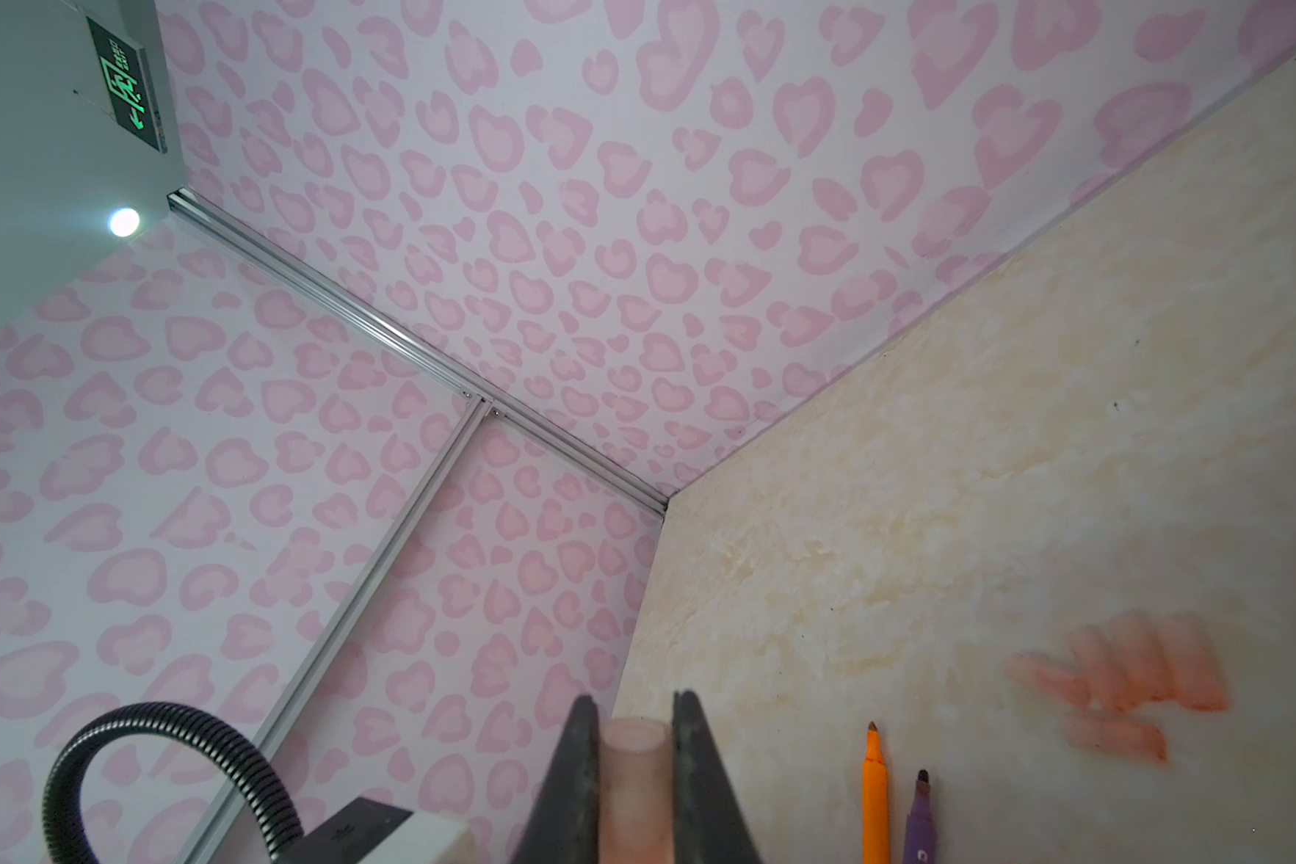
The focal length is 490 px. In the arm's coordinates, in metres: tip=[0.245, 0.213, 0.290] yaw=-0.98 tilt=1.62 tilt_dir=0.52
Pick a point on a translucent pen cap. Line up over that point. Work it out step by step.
Translucent pen cap: pixel (636, 787)
Going straight down, the gripper lands: below the image
Gap right in the image ≈ 0.002 m
Gap up in the image ≈ -0.012 m (measured in the arm's xy plane; from this camera angle, the point appears above the landing spot)
Image right, in the arm's axes = (cos(yaw), sin(yaw)) = (cos(-0.98), sin(-0.98)) = (0.557, -0.830)
Image up, in the arm's axes = (-sin(yaw), cos(yaw)) = (0.830, 0.557)
Move = gap right · image right + gap up · image up = 0.002 · (0.557, -0.830) + (-0.012) · (0.830, 0.557) = (-0.009, -0.008) m
Goal = tip + move = (0.245, 0.213) + (-0.009, -0.008) = (0.236, 0.205) m
Distance to move = √((-0.009)² + (-0.008)²) = 0.012 m
Lined up before the move (within 0.02 m)? 0.012 < 0.02, so yes
